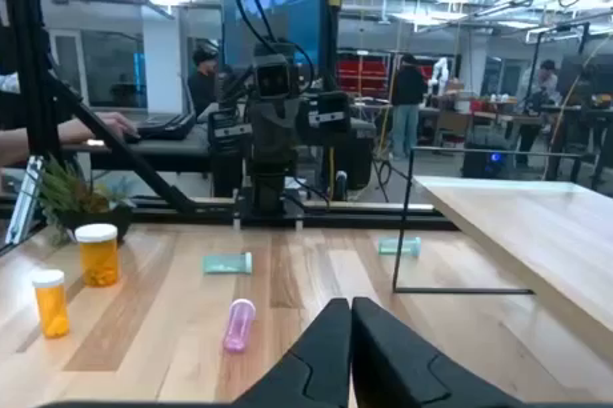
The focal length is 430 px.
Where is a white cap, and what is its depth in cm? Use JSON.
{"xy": [100, 232], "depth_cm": 49.9}
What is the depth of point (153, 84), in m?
3.847
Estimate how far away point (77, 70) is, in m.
3.728
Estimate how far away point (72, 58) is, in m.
3.692
